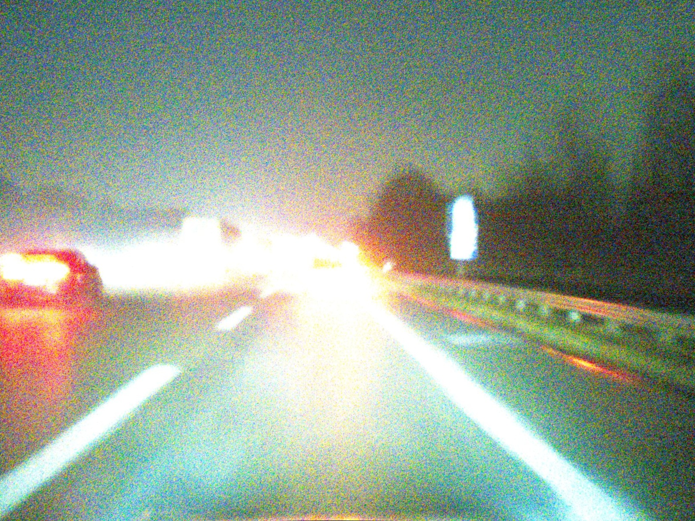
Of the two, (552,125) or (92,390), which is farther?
(552,125)

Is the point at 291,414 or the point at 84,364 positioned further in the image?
the point at 84,364

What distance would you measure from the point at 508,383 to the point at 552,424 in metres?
2.14

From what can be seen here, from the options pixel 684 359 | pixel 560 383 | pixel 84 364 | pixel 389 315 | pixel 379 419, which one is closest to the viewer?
pixel 379 419

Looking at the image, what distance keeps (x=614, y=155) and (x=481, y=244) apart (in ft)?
25.9

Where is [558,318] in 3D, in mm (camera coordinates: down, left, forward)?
(1296, -4944, 16573)

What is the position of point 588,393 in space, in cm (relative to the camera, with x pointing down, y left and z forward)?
(149, -284, 835)

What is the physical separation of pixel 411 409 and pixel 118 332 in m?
8.79

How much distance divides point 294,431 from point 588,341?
796 cm

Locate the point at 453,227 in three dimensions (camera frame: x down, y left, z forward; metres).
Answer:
(-1.44, -4.82, 32.17)

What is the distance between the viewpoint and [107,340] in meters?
12.4

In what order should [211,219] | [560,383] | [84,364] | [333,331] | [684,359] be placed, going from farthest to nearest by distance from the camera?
1. [211,219]
2. [333,331]
3. [684,359]
4. [84,364]
5. [560,383]

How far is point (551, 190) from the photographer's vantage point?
1019 inches

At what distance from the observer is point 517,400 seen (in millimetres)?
7719

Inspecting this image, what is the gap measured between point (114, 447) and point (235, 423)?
46.6 inches

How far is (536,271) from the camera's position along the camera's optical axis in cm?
2616

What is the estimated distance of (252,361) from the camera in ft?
33.9

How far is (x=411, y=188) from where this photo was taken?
32.2m

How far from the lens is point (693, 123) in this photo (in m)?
15.8

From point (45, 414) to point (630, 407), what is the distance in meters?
5.90

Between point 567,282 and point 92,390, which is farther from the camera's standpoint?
point 567,282

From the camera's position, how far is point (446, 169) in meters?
32.1

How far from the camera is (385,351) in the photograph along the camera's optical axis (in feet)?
37.2
